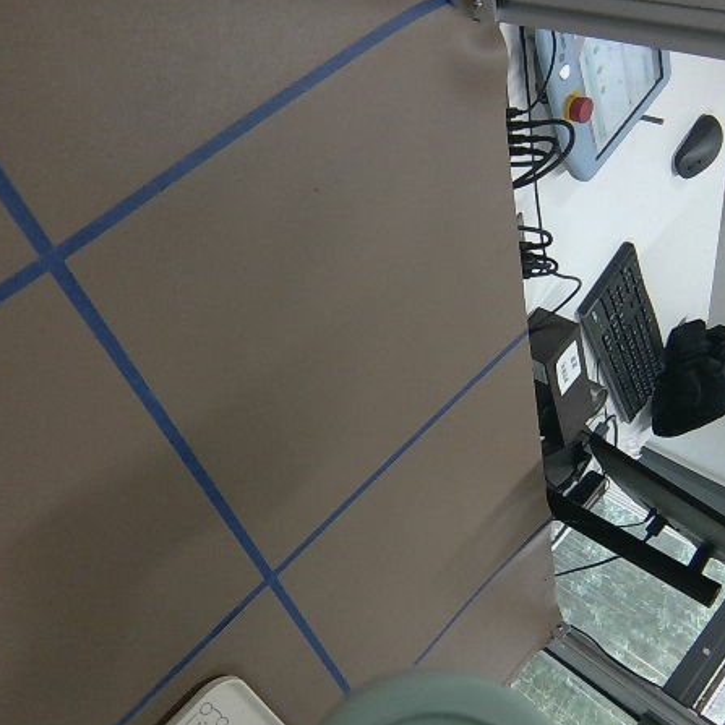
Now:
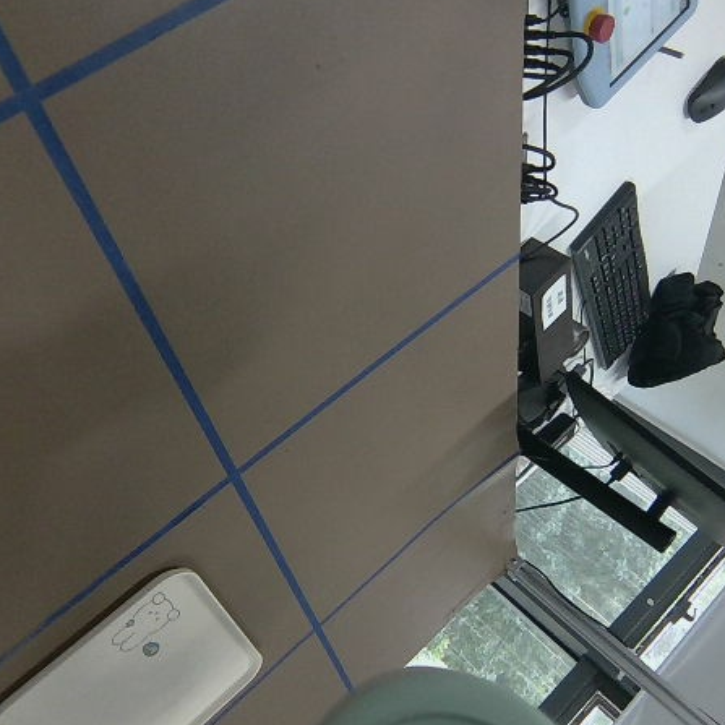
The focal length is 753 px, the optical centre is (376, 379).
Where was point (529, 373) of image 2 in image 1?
[552, 437]
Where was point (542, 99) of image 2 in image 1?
[532, 185]
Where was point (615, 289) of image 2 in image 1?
[628, 345]
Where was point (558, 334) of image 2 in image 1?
[576, 397]
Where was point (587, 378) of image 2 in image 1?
[612, 435]
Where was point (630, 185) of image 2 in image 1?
[629, 246]
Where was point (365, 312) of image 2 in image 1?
[383, 405]
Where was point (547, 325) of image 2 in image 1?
[564, 390]
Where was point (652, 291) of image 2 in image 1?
[665, 341]
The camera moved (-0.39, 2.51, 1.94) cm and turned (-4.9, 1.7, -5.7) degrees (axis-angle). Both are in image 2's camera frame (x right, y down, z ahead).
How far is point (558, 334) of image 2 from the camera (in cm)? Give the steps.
Match in image 1: (576, 397)
Lens distortion: small
Corrected for the turn = (576, 397) rotated by (4.9, -1.7, 5.7) degrees = (553, 351)
Disparity in y = 351 - 334 = 17 px
Pixels from centre = 351 - 379 = -28 px
Depth = (focal length × move down - pixels from centre × move ahead) / disparity = (753 × 2.51 - (-28) × 1.94) / 17 = (1890.03 - (-54.32)) / 17 = 1944.35 / 17 = 114.4 cm
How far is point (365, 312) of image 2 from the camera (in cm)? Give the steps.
Match in image 1: (383, 405)
Lens distortion: small
Corrected for the turn = (383, 405) rotated by (4.9, -1.7, 5.7) degrees = (361, 340)
Disparity in y = 340 - 312 = 28 px
Pixels from centre = 340 - 379 = -39 px
Depth = (focal length × move down - pixels from centre × move ahead) / disparity = (753 × 2.51 - (-39) × 1.94) / 28 = (1890.03 - (-75.66)) / 28 = 1965.69 / 28 = 70.2 cm
